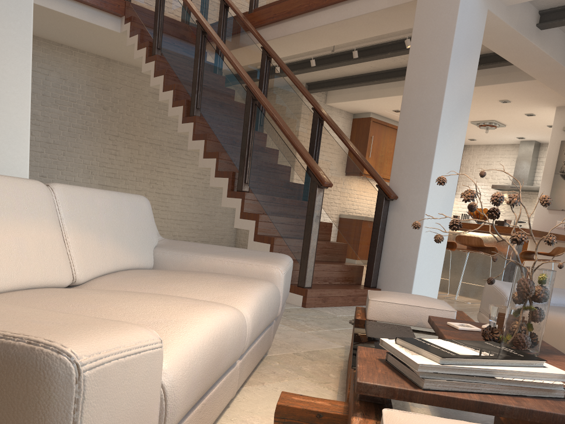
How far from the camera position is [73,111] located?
27.3 feet

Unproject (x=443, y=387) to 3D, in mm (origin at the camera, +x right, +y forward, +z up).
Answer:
(363, 1093, -390)

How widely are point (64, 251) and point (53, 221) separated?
0.36 feet

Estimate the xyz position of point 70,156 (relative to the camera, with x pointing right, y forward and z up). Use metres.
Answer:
(-3.33, 8.30, 0.85)

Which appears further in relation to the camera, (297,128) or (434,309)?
(297,128)

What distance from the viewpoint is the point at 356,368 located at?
1.23 meters

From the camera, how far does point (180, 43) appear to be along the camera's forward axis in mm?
6193

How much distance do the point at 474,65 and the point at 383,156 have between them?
5404 mm

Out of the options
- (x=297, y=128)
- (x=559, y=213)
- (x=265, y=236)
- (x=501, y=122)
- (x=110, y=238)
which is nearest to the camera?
(x=110, y=238)

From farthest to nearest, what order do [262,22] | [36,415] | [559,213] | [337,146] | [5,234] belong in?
[559,213] > [262,22] > [337,146] > [5,234] > [36,415]

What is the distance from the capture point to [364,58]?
7226 mm

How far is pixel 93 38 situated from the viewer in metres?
7.71

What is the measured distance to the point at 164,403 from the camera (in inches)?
40.6

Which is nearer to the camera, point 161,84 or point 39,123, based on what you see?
point 161,84

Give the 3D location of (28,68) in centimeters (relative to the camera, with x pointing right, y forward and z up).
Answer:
(-114, 246, 63)

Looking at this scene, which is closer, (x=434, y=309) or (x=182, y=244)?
(x=434, y=309)

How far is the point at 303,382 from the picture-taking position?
2.22 metres

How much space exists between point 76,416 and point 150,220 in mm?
2082

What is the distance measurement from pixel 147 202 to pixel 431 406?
1.75m

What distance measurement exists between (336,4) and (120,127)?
14.3 feet

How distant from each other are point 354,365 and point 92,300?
0.78 meters

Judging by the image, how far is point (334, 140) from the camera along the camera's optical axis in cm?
547

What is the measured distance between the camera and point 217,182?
5.34 m
